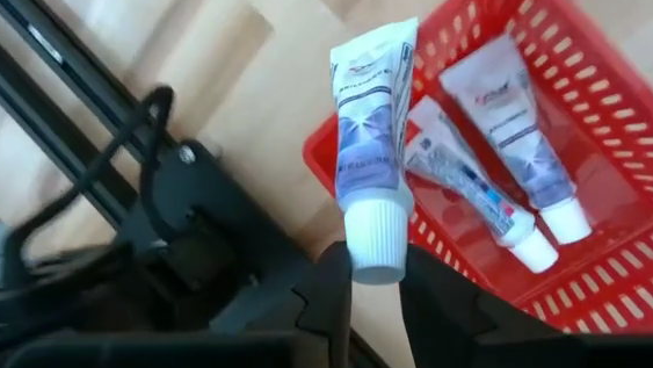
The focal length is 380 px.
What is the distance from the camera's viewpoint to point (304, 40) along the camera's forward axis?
214 millimetres

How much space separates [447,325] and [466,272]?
0.465 feet

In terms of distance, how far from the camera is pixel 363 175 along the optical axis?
0.102 m

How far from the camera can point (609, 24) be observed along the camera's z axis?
16.8 centimetres

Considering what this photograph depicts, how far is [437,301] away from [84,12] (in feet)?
0.961

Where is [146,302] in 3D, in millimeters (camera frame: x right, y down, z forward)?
(-83, 55, 175)

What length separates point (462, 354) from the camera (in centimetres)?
6.0

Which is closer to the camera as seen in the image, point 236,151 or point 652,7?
point 652,7

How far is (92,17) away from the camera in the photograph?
255 mm

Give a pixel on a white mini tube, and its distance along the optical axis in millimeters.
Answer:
[369, 136], 108 millimeters

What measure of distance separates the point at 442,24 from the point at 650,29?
0.331ft

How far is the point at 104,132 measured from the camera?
25.9 cm

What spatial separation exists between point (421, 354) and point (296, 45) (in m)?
0.182

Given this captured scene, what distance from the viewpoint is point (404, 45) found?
0.403 ft

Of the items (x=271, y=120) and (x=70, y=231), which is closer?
(x=271, y=120)

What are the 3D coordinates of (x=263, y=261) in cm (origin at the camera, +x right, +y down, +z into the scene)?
(-3.7, 4.6, 22.3)

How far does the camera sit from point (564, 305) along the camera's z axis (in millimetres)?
171

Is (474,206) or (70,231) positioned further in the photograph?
(70,231)
